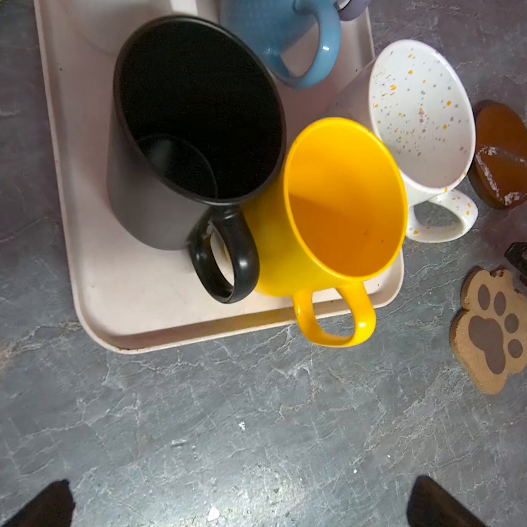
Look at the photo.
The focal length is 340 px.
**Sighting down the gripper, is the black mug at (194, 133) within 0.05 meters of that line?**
No.

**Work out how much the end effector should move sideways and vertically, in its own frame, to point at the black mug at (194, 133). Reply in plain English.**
The in-plane displacement from the gripper axis to the black mug at (194, 133) amounts to 28 millimeters to the left and 79 millimeters up.

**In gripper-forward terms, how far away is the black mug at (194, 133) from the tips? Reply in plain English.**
Ignoring sideways offset, the black mug at (194, 133) is ahead of the fingertips along the gripper's pointing direction by 195 millimeters.

